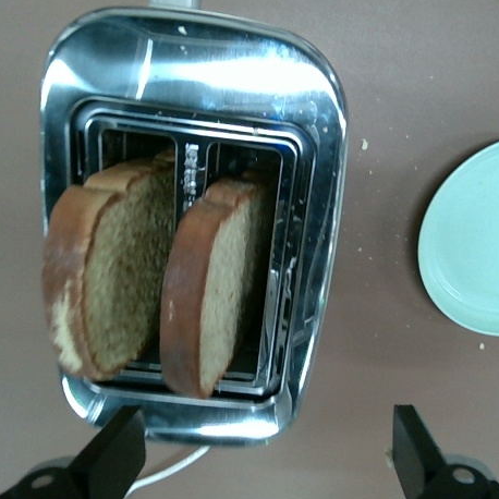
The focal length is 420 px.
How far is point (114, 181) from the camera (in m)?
0.20
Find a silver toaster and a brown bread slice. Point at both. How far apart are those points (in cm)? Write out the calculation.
Silver toaster: at (229, 92), depth ≈ 19.4 cm
Brown bread slice: at (108, 243), depth ≈ 18.9 cm
Difference in the image plane ≈ 8.8 cm
Depth difference = 19.4 - 18.9 = 0.5 cm
Distance = √(difference in the image plane² + depth difference²) = √(8.8² + 0.5²) = 8.8 cm
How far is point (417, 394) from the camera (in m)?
0.48
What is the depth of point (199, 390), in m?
0.20
